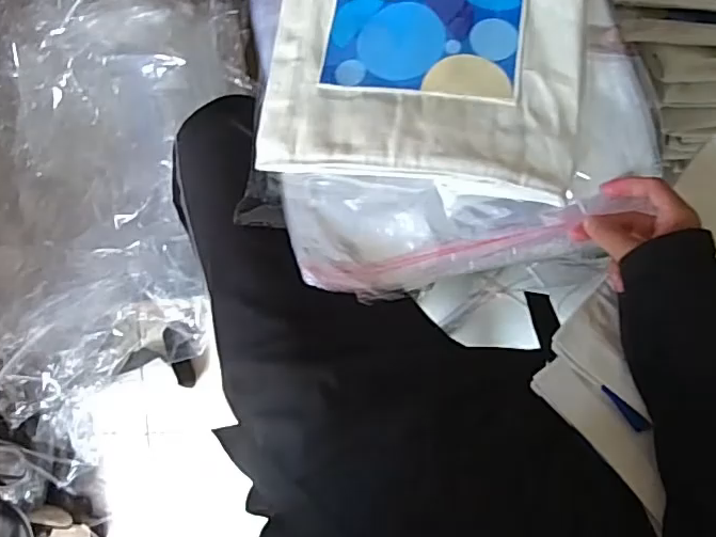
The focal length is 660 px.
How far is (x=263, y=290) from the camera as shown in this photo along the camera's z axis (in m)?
0.495

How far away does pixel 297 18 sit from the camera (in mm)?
524

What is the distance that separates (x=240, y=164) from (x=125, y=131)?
0.280 metres

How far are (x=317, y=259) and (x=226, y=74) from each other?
30.8 centimetres

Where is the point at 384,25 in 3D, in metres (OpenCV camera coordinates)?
(0.021, -0.197, 0.505)

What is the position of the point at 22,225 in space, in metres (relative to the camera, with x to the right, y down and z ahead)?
(-0.426, -0.068, 0.760)

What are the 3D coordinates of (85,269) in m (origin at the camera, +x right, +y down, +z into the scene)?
(-0.300, -0.006, 0.684)

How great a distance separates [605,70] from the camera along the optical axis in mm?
472

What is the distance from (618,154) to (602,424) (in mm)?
206

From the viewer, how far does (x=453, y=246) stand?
50.5 centimetres

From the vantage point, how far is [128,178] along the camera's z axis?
0.714 meters

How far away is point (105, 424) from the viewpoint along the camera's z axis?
1.099 m

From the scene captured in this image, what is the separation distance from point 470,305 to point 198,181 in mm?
550

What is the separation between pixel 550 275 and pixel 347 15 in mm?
592

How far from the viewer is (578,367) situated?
0.434 m

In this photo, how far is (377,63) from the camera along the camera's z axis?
0.503 meters

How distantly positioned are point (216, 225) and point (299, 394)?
15.7 cm

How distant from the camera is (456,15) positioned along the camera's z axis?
0.486 meters
